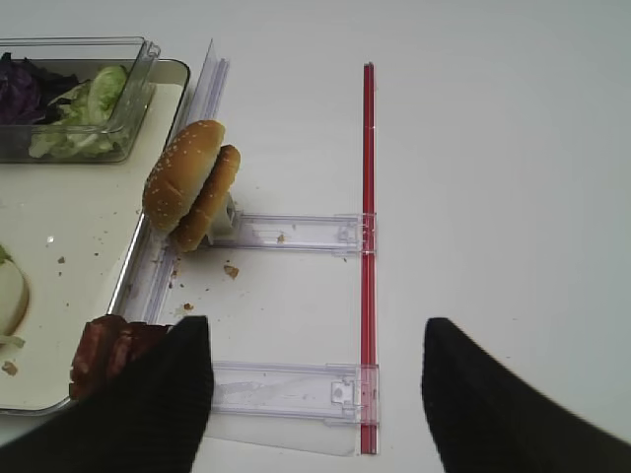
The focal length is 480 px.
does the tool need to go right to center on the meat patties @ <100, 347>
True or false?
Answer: False.
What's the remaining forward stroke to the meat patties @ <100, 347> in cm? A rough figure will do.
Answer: About 15 centimeters.
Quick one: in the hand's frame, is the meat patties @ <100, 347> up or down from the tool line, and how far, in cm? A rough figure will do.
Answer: 11 centimeters down.
